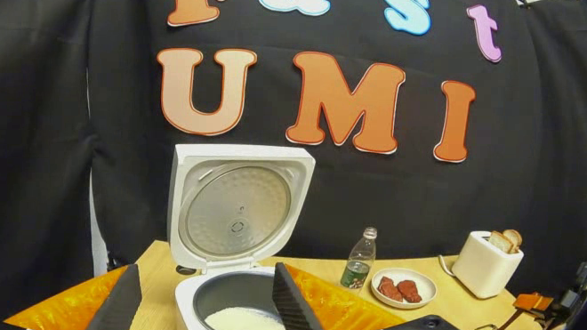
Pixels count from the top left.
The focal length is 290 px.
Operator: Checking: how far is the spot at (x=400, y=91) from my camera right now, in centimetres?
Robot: 84.1 centimetres
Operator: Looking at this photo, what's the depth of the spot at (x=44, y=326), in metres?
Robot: 0.056 metres
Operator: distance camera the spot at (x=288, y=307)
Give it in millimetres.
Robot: 123 millimetres
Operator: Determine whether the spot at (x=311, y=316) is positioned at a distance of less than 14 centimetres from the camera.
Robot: yes
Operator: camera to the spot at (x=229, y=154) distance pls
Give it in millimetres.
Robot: 381 millimetres
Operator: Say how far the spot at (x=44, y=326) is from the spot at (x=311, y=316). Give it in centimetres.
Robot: 10.3 centimetres
